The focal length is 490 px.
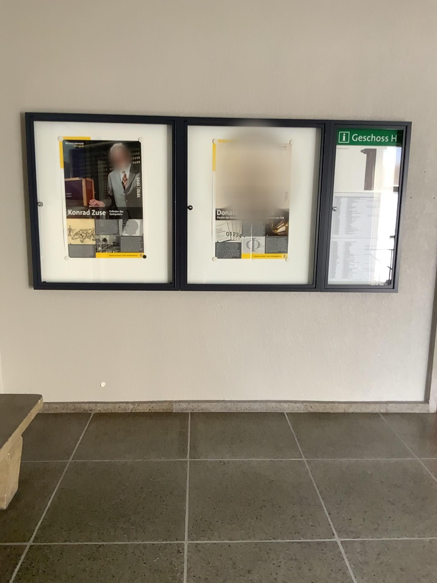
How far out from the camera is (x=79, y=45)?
3020mm

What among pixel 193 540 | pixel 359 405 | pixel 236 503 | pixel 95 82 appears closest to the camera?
pixel 193 540

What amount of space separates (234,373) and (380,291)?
3.85 feet

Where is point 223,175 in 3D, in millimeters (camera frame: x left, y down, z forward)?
(-24, -753, 3201)

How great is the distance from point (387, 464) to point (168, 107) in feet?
8.35

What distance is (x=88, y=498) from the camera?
242 cm

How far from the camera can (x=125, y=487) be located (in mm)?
2518

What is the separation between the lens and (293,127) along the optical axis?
3.17m

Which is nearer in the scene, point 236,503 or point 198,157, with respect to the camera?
point 236,503

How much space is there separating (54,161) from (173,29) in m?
1.11

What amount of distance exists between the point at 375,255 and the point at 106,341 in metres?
1.95

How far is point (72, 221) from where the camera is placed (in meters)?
3.21

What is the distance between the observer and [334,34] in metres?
3.08

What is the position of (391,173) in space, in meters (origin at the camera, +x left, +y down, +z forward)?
(-1.15, -0.78, 3.24)

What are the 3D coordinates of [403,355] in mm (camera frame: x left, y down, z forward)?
(-1316, 470, 3490)

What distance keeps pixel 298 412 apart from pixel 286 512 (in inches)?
45.6

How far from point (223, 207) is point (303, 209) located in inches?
21.2

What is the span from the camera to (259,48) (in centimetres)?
307

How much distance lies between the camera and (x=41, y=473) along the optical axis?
262cm

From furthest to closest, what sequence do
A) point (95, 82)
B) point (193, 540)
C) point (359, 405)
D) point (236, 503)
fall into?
point (359, 405) > point (95, 82) > point (236, 503) > point (193, 540)

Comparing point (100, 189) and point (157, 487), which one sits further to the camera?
point (100, 189)

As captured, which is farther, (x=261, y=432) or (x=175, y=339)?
(x=175, y=339)

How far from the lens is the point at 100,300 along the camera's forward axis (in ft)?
10.9
